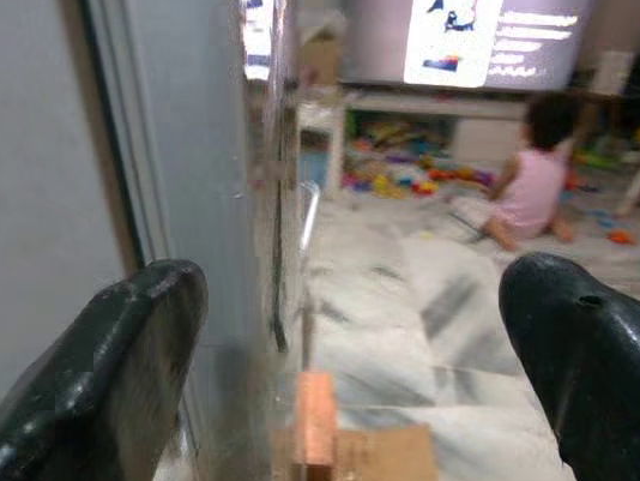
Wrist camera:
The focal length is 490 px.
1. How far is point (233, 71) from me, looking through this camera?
13.9 centimeters.
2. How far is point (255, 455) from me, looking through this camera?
23.0 centimeters.
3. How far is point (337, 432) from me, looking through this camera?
102.5 centimeters.
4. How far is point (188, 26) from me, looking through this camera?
13.1 centimeters.
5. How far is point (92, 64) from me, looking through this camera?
13.5 centimeters.
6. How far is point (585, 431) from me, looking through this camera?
7.3 centimeters.
